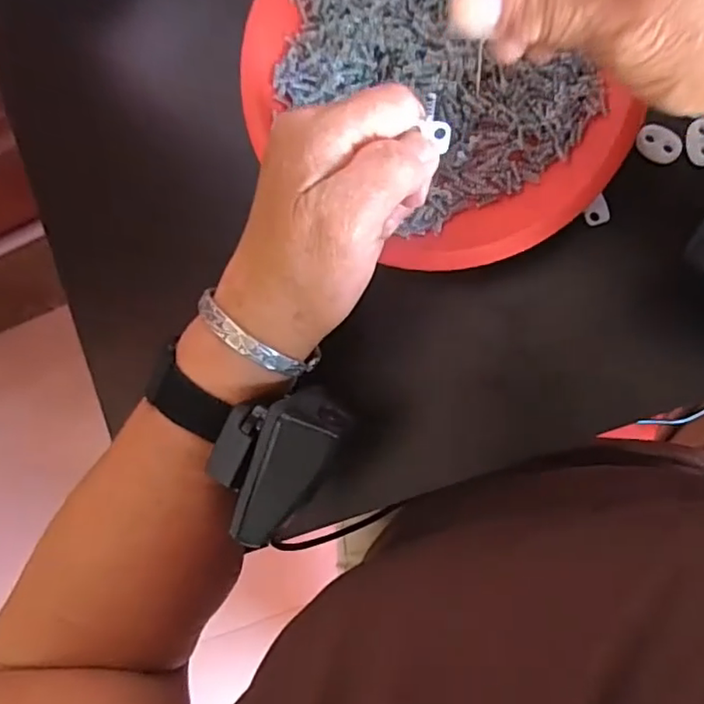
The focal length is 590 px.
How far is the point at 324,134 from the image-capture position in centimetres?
21.7

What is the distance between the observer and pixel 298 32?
0.322m

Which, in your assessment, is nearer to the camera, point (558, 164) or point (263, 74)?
point (558, 164)

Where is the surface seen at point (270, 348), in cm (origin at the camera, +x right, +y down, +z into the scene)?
(-3.0, -0.1, 24.1)

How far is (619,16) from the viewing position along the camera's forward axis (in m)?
0.183

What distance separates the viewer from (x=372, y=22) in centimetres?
30.7

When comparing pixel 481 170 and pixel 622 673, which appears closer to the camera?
pixel 622 673

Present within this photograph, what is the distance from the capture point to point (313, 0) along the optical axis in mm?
320

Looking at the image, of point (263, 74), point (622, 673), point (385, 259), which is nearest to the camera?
point (622, 673)

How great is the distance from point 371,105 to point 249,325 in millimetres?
95

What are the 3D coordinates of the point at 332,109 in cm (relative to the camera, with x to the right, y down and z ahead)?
(-0.5, -8.7, 22.5)

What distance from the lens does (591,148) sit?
279mm

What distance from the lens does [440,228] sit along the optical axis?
11.79 inches

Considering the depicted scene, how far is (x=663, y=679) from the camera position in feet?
0.507

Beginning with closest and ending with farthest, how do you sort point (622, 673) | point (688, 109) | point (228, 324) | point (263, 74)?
point (622, 673), point (688, 109), point (228, 324), point (263, 74)

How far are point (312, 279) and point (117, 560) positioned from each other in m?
0.148

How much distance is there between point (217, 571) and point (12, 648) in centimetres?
8.7

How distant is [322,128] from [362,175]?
24 millimetres

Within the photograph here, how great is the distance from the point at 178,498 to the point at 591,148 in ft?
0.819

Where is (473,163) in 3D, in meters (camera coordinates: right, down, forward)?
(0.064, -0.095, 0.303)

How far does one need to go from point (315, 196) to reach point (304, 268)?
0.99 inches

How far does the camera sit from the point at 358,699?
183 mm

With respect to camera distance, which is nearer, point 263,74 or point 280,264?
point 280,264
